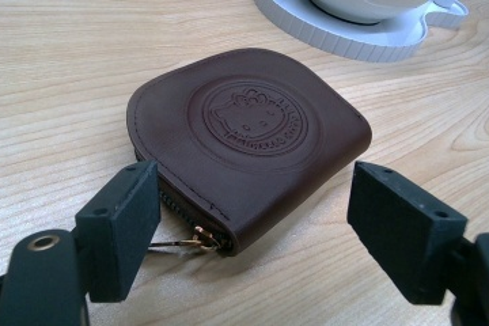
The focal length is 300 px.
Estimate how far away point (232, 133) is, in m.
0.129
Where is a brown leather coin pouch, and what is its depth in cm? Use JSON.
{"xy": [247, 131], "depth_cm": 13.2}
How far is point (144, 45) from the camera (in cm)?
20.0
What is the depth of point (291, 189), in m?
0.121
